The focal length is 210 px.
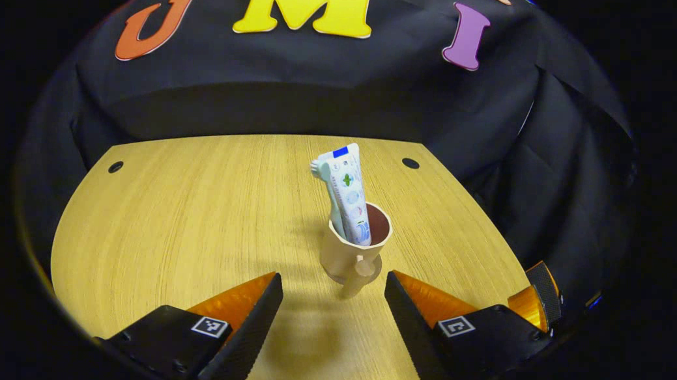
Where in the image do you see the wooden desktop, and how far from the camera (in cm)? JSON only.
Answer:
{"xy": [182, 229], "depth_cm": 24.9}

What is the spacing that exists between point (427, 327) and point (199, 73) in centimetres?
52.4

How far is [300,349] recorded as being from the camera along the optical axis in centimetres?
16.7

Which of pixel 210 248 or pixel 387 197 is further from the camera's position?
pixel 387 197

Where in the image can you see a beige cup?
[345, 252]

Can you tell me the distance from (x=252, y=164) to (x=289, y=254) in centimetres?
22.9

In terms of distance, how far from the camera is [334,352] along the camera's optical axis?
170mm

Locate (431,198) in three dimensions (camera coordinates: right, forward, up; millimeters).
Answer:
(203, 424, -21)

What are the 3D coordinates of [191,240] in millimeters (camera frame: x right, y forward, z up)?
(-214, 240, -82)

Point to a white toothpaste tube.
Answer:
(350, 193)

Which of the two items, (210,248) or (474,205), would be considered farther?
(474,205)

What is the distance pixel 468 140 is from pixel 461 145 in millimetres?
34

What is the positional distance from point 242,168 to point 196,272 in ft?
0.798

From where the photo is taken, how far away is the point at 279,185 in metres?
0.365

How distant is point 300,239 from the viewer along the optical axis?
0.288 meters

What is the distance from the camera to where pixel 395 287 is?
11.8 centimetres

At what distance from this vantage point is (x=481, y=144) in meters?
0.574

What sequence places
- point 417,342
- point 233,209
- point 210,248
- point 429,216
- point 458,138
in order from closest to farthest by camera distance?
point 417,342 → point 210,248 → point 233,209 → point 429,216 → point 458,138

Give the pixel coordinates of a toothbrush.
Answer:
(318,167)

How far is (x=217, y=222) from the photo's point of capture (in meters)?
0.277

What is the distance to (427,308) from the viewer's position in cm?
8.7
